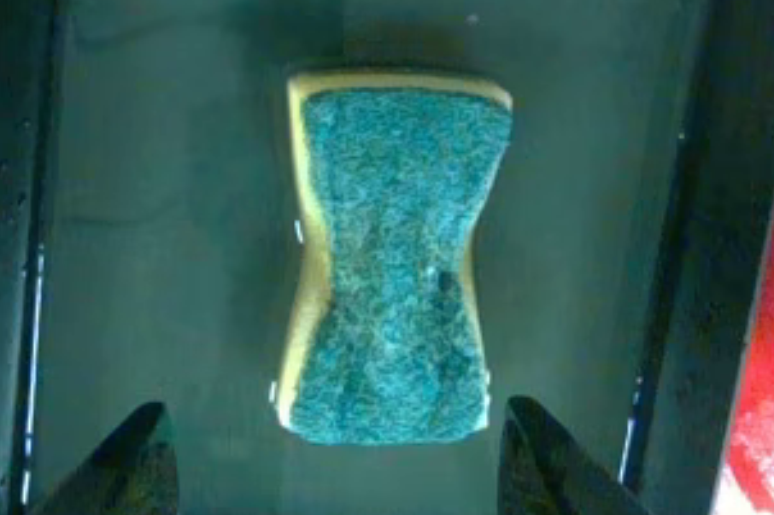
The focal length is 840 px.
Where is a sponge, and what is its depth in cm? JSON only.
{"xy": [401, 134], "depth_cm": 20.1}
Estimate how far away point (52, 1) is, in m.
0.21
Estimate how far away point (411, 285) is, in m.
0.21
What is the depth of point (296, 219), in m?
0.23
